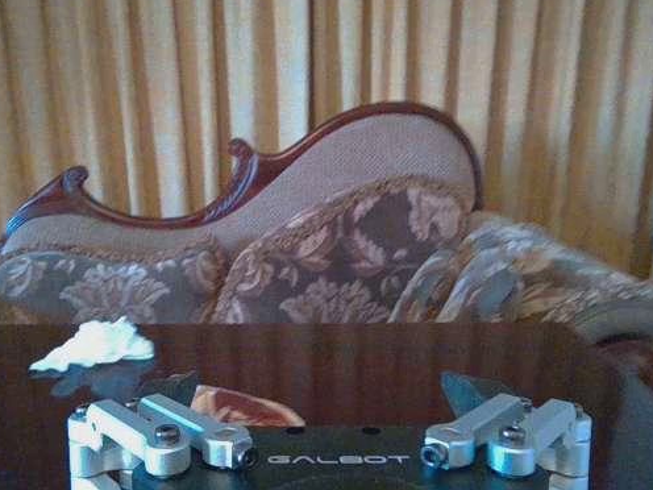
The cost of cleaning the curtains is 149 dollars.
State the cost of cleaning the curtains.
Cleaning the curtains costs 149 dollars.

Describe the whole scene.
A robot gripper marked GALBOT is in the foreground, over a dark, shiny table with a crumpled white item on the left and a reddish-brown item partly hidden behind the gripper. Beyond the table is an ornate sofa with floral cushions. Gold-coloured curtains hang behind it.

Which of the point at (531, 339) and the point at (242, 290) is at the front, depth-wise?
the point at (531, 339)

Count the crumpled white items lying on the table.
One

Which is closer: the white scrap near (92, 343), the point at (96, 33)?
the white scrap near (92, 343)

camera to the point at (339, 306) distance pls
149 centimetres

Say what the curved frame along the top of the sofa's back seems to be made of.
Dark, polished wood

